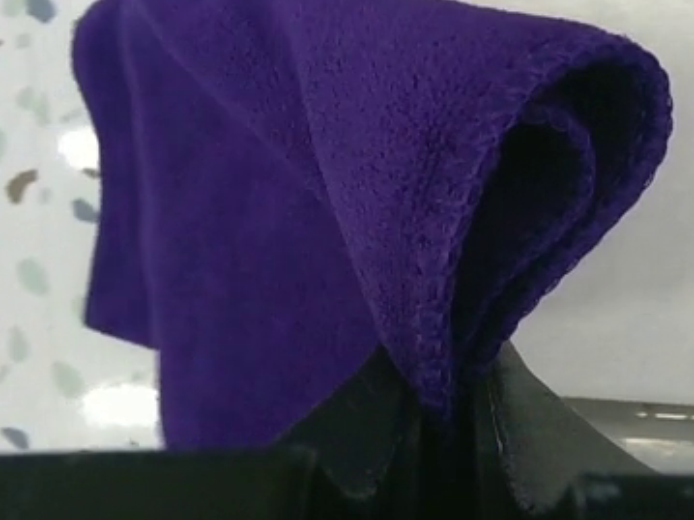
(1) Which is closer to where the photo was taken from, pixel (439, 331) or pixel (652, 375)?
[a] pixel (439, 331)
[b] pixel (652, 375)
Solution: [a]
